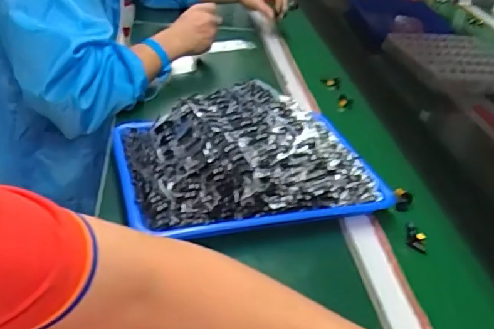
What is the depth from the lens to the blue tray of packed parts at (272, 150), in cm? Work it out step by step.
Edges: (127, 224), (386, 185)
Actual size parallel to the image plane ≈ 34.9 cm
Apparent size = √((386 - 127)² + (224 - 185)²) = 262 px
Focal length ≈ 500 px
Depth = focal length × actual size / apparent size = 500 × 34.9 / 262 = 66.6 cm
